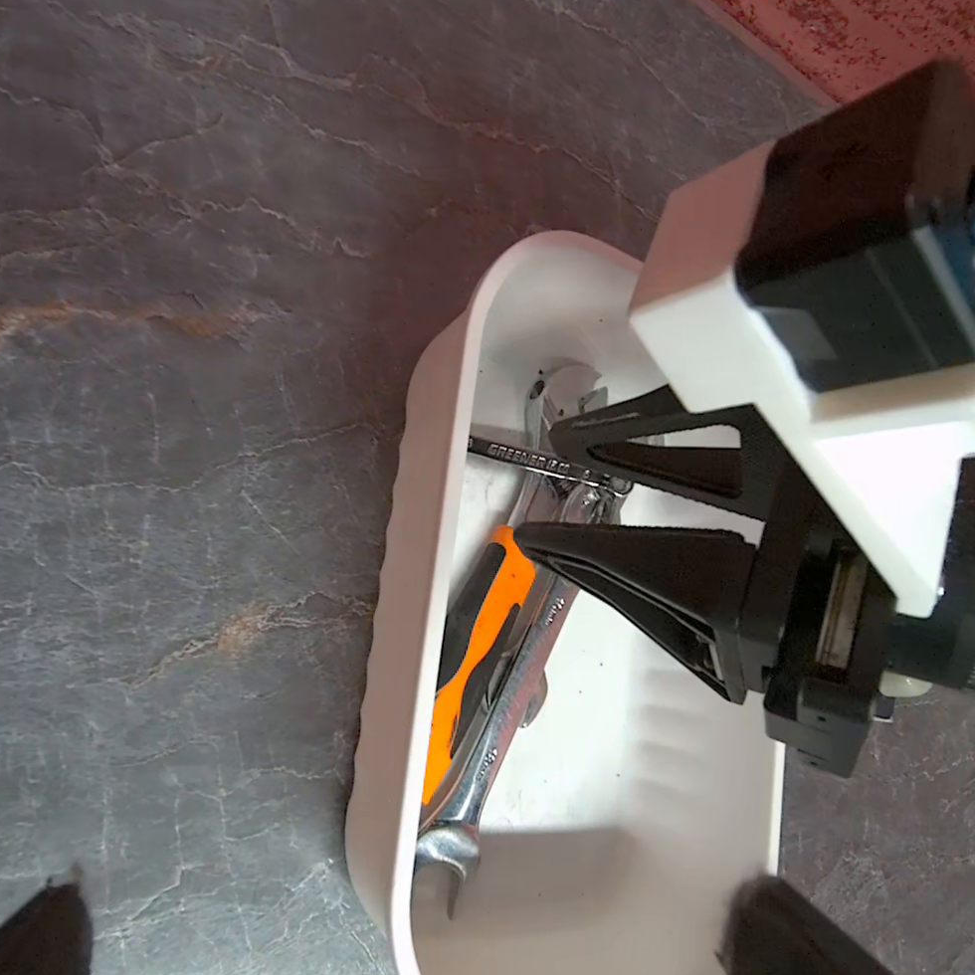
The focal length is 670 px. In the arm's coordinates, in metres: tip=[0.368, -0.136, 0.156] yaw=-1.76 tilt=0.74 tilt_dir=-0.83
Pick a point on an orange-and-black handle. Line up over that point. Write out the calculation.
Orange-and-black handle: pixel (481, 620)
Spot straight below the gripper: (198, 740)
Offset right in the image: about 0.102 m
Offset up in the image: about 0.037 m
Image right, in the arm's axes = (cos(yaw), sin(yaw)) = (cos(-1.76), sin(-1.76)) = (-0.188, -0.982)
Image up, in the arm's axes = (-sin(yaw), cos(yaw)) = (0.982, -0.188)
Move = offset right * image right + offset up * image up = 0.102 * (-0.188, -0.982) + 0.037 * (0.982, -0.188) = (0.017, -0.107) m
Target = tip + move = (0.368, -0.136) + (0.017, -0.107) = (0.385, -0.243) m
Length of the move = sqrt(0.017^2 + (-0.107)^2) = 0.108 m
Lined up before moving (within 0.02 m)? 0.108 >= 0.02, so no
